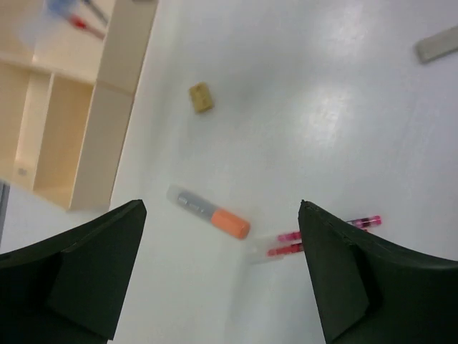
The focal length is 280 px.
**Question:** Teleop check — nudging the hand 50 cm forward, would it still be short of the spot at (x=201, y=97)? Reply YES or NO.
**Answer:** NO

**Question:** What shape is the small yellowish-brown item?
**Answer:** Small and roughly rectangular

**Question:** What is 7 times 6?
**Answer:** Forty-two

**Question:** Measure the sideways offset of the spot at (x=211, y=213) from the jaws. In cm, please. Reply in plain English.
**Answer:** Around 1.8 cm to the left.

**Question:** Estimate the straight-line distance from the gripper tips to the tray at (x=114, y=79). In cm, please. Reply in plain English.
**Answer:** Roughly 28.2 cm.

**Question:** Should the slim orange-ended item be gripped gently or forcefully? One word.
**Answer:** Gently

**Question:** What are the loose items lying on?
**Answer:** A plain whitish surface

